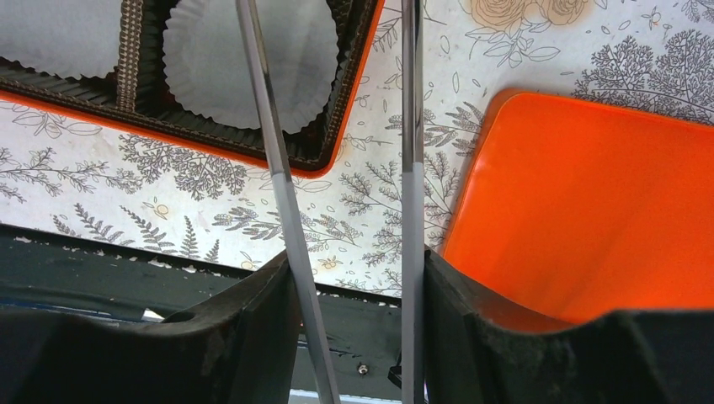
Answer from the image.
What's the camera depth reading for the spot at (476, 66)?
9.1 inches.
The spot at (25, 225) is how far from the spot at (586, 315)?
18.3 inches.
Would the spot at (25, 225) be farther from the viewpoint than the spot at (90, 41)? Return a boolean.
True
